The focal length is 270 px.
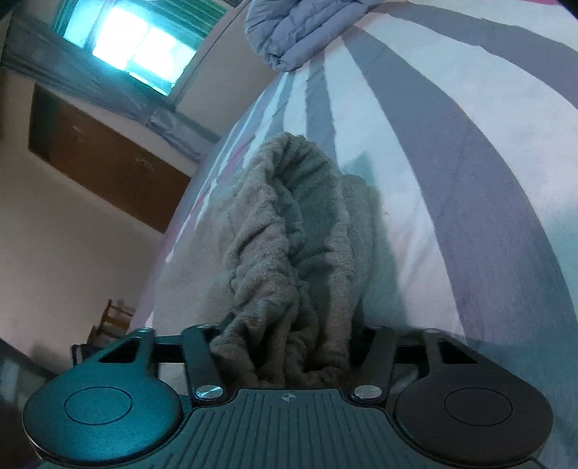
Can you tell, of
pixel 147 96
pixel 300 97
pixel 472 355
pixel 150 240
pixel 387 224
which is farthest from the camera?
pixel 150 240

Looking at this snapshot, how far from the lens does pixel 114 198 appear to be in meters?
2.18

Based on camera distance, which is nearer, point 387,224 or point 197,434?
point 197,434

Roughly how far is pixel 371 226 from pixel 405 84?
0.19 m

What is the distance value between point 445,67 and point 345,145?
14.0 cm

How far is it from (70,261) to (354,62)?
2.52 m

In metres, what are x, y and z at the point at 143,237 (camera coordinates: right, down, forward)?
(-1.466, -0.102, 2.371)

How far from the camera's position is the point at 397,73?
0.816 ft

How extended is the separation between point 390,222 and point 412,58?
237 mm

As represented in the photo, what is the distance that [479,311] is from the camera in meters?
0.10

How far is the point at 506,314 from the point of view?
0.276 ft

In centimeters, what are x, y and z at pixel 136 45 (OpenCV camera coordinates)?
(-135.2, -174.9, 153.5)

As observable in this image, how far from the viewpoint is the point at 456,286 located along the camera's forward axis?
0.11 meters

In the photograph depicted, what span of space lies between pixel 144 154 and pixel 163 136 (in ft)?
1.16

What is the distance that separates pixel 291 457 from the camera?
0.04 metres

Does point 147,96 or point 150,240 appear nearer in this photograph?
point 147,96

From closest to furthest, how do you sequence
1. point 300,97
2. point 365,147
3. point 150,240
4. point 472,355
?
point 472,355
point 365,147
point 300,97
point 150,240

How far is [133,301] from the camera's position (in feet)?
6.88

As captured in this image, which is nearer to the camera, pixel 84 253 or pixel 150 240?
pixel 84 253

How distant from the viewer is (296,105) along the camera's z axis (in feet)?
1.65

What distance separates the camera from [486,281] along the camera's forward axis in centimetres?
9.7

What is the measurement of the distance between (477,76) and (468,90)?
21mm

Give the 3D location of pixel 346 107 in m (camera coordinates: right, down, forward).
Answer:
(0.071, -0.181, 0.310)
